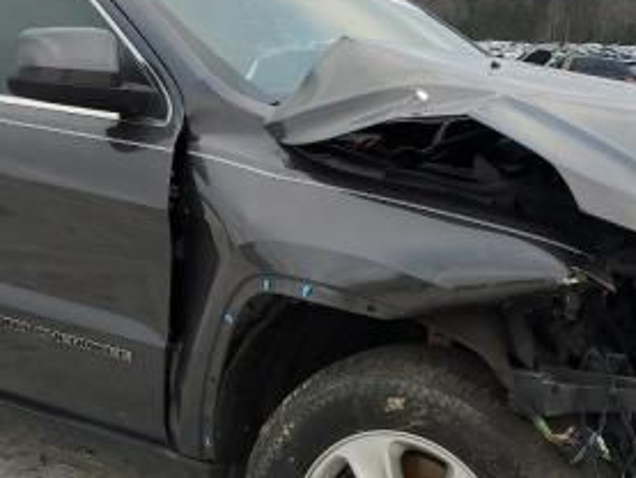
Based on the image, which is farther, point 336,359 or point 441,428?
point 336,359

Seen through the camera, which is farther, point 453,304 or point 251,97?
point 251,97

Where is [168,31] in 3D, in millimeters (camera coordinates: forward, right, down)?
(3166, -403, -560)

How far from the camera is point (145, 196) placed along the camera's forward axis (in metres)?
3.02

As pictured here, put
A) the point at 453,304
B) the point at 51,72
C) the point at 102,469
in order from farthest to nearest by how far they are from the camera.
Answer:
the point at 102,469
the point at 51,72
the point at 453,304

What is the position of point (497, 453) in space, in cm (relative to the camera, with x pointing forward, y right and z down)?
(253, 39, 47)

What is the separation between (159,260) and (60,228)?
0.37m

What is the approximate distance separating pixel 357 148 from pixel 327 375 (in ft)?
1.82

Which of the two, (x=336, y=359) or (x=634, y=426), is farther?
(x=336, y=359)

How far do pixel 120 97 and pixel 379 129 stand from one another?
737 mm

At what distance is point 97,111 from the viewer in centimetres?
316

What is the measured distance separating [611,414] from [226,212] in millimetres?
1045

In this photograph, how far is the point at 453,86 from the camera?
8.97ft

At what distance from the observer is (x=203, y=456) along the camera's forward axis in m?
3.07

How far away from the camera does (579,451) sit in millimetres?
2456

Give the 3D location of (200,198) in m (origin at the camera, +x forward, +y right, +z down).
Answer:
(2.95, -0.30, -0.10)

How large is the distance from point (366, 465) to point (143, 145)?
1015 mm

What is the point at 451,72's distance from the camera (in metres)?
2.95

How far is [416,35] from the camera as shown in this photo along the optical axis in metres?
4.12

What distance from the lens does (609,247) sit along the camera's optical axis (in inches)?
99.0

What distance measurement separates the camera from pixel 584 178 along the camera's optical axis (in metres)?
2.43

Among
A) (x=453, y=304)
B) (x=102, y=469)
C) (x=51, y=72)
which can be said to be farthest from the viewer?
(x=102, y=469)

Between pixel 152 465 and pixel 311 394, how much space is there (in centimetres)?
67
